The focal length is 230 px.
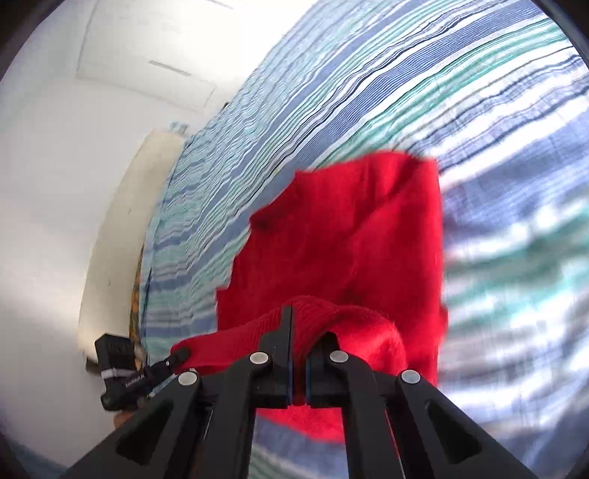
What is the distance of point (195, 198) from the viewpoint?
3.365ft

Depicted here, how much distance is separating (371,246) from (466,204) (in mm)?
94

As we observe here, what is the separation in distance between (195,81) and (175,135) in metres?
0.731

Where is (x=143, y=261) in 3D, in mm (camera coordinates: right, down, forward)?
(-774, 103, 992)

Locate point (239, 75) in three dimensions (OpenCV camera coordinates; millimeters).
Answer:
(-514, -1565, 1750)

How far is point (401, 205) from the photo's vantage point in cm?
18.8

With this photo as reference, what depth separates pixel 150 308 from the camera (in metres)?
0.846

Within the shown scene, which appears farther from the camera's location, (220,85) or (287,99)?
(220,85)

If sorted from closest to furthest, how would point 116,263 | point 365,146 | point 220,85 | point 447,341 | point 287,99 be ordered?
point 447,341 → point 365,146 → point 287,99 → point 116,263 → point 220,85

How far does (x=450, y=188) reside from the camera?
6.20 inches

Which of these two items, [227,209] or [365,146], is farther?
[227,209]

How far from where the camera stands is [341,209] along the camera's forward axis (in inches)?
9.78

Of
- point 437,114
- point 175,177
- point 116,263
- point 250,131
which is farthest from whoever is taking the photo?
point 175,177

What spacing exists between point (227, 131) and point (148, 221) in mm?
695

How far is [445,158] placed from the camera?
164mm

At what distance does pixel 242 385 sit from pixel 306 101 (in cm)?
50.3

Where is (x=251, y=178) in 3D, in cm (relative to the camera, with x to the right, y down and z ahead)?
(-10.2, -14.7, 53.8)

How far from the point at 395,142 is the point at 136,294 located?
1.200 metres

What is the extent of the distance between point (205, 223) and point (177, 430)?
0.776m

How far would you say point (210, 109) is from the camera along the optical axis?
2.032 metres

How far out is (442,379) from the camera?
0.395 feet

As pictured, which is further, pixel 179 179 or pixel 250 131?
pixel 179 179

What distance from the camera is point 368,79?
272 mm
